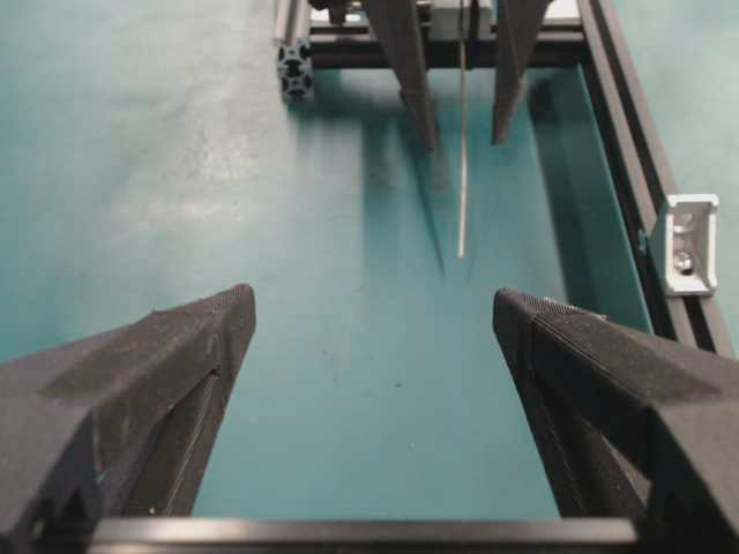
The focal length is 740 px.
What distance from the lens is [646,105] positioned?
1.163 ft

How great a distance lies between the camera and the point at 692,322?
0.28 metres

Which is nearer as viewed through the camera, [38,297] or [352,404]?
[352,404]

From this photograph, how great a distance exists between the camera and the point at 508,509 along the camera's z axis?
0.27 meters

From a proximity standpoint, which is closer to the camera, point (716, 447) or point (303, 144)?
point (716, 447)

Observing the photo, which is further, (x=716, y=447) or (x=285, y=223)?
(x=285, y=223)

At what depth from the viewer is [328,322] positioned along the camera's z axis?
1.054 feet

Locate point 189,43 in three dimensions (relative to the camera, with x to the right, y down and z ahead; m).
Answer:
(-0.105, -0.144, 0.460)

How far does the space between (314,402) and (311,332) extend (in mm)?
34

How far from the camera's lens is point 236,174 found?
38.3 cm

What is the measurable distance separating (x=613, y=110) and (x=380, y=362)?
170 mm

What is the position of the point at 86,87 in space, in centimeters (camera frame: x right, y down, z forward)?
(-16.2, -11.0, 43.6)

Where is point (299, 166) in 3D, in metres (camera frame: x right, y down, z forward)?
(-0.030, -0.055, 0.385)

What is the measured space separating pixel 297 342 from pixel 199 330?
189mm

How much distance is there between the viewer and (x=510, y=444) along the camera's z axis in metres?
0.28

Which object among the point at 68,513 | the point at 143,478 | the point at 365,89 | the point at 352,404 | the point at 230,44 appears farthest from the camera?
the point at 230,44

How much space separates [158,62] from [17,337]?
20.3 cm

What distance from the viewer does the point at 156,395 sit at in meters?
0.11

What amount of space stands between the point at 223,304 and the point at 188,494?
0.04 metres

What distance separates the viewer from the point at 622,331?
12.5 centimetres

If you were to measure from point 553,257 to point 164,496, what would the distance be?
0.25 meters

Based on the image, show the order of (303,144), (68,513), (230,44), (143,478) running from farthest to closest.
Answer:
1. (230,44)
2. (303,144)
3. (143,478)
4. (68,513)

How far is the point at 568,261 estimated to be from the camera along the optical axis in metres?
0.34
